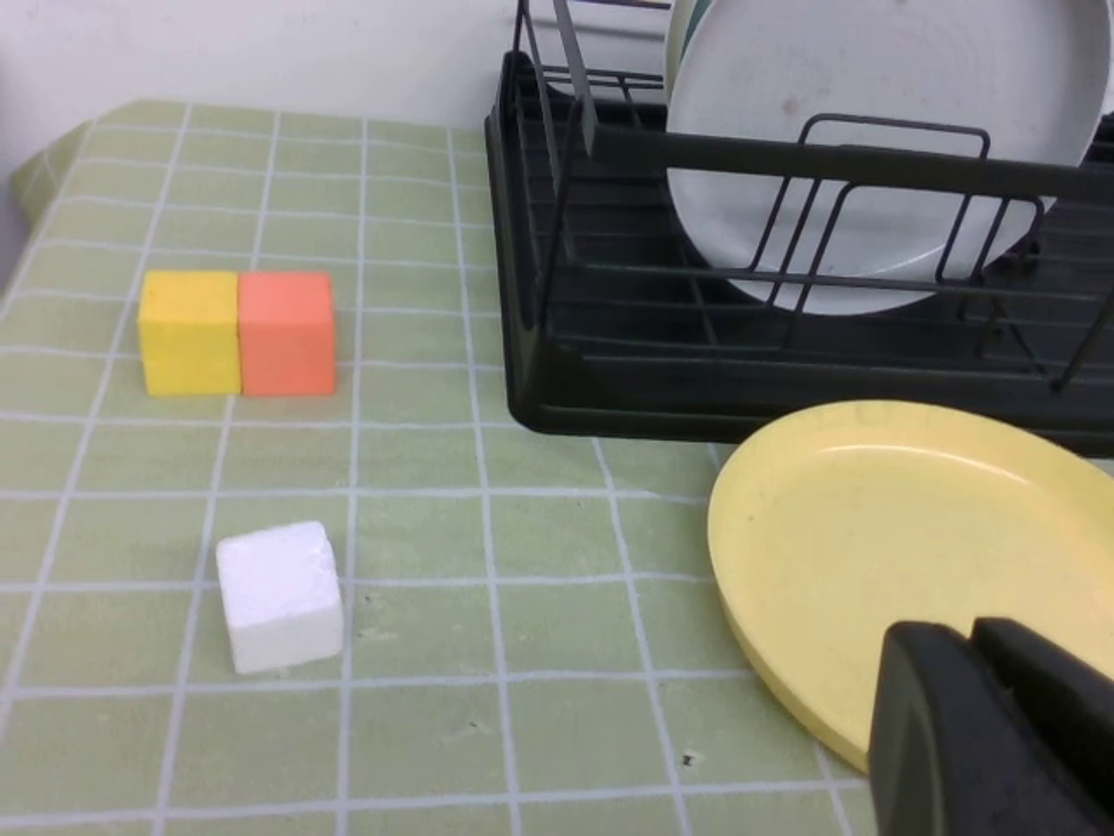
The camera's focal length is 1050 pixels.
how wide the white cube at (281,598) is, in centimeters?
approx. 3.6 centimeters

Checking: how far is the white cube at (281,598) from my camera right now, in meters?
approx. 0.341 meters

